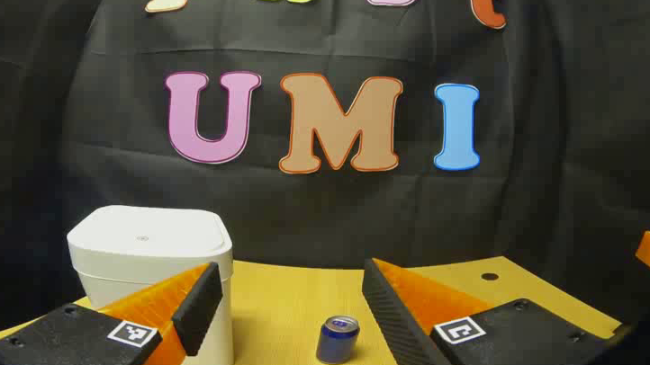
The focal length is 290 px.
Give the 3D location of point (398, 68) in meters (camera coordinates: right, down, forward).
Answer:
(0.214, -0.349, 0.717)

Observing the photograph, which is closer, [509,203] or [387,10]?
[387,10]

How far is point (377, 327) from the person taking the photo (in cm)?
52.7

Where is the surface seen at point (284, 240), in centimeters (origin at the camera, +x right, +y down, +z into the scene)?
(-11.2, 19.6, 81.7)

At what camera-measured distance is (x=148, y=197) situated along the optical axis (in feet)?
2.507

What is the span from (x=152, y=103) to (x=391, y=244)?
86.8 centimetres

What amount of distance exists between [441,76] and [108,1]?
1225 millimetres

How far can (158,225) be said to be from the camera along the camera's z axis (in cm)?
33.9

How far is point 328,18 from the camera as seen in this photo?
2.282 ft

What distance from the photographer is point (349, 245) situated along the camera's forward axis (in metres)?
0.833

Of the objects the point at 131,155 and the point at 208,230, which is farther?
the point at 131,155

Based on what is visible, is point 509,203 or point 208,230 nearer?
point 208,230

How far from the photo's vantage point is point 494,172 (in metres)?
0.760

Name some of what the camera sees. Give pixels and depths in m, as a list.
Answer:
- small blue pop can [338, 340]: 0.372 m

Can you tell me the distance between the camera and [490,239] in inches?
31.72

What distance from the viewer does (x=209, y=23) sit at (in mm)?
678

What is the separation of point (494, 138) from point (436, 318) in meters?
0.821

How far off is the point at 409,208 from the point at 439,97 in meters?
0.369
